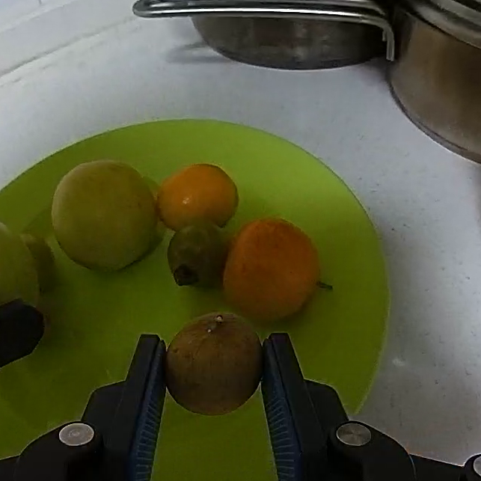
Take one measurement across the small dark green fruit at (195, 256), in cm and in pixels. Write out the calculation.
True span ~ 2.8 cm
Endpoints: (188, 286), (205, 221)
Apparent span = sqrt((205 - 188)**2 + (286 - 221)**2) = 67 px
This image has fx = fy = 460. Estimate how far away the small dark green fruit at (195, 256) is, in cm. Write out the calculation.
Depth = focal length * true span / apparent span = 460 * 2.8 / 67 = 19.2 cm
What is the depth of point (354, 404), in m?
0.147
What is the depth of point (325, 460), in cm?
7.2
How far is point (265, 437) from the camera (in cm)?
14.9
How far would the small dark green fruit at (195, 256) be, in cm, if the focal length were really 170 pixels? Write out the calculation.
Depth = focal length * true span / apparent span = 170 * 2.8 / 67 = 7.1 cm
